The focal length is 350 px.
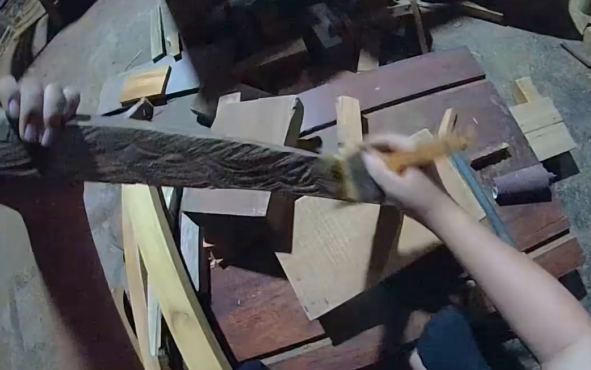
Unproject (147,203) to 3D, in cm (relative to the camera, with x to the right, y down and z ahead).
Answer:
(-27.6, 2.7, 60.4)

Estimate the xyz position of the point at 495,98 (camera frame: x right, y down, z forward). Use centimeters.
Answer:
(38.8, -18.5, 59.9)

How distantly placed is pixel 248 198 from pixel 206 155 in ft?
0.789

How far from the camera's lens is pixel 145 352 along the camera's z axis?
55.9 cm

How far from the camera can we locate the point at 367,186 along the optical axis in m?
0.391

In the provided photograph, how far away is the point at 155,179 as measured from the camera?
240mm

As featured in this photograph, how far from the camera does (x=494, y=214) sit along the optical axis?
51.7cm

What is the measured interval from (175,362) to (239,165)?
1.581ft

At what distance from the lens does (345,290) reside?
480mm

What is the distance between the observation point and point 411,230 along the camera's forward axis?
0.483 m

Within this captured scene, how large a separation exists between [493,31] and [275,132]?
0.654 meters

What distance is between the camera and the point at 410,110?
25.04 inches

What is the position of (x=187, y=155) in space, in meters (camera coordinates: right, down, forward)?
(-0.085, -0.024, 0.262)

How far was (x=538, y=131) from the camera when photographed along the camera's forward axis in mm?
593

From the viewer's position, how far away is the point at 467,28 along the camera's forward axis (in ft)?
2.525
